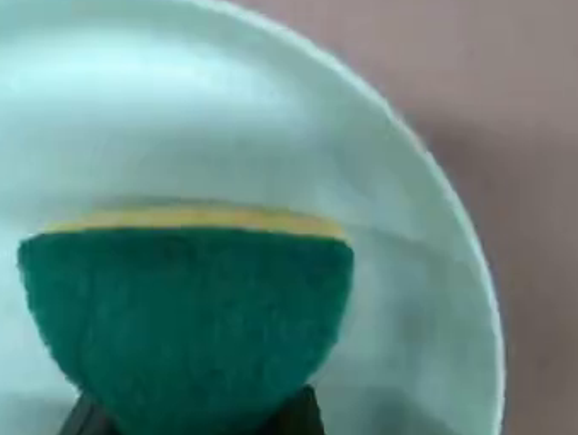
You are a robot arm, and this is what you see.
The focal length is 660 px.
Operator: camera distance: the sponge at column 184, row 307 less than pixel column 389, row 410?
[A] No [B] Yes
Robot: B
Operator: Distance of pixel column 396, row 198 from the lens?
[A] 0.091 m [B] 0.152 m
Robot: B
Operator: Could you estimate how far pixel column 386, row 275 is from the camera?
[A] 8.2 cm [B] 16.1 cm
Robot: B
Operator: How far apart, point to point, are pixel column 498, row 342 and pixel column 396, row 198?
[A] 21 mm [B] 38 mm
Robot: B
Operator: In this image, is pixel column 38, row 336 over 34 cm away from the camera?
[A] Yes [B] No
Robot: B
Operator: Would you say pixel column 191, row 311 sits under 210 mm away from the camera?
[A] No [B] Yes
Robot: B
